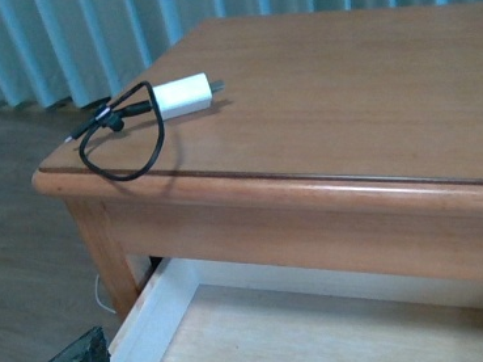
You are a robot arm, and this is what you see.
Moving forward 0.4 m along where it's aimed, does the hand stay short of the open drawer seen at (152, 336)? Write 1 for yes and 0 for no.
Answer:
0
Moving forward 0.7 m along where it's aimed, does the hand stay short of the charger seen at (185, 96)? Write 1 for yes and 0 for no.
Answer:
0
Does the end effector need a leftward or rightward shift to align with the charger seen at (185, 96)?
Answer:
left
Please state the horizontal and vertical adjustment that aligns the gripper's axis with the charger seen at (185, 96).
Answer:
left: 3.1 in and down: 2.3 in
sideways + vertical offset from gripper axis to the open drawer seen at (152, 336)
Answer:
left: 4.6 in and down: 10.4 in
